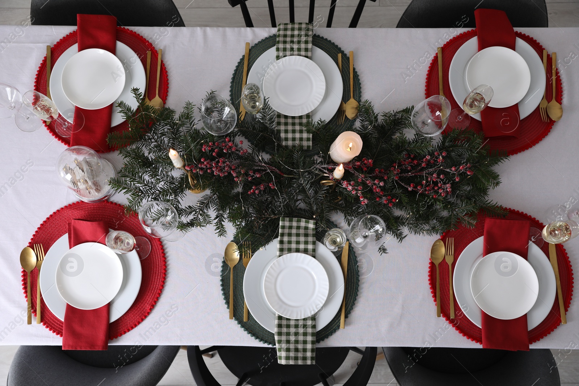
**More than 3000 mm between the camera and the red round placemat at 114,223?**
no

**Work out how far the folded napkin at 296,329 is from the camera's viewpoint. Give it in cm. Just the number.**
105.3

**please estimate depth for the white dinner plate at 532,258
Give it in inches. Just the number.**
42.3

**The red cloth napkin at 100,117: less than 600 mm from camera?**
no

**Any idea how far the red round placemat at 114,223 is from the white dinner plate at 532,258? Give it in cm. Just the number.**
111.1

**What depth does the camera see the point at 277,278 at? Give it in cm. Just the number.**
106.4

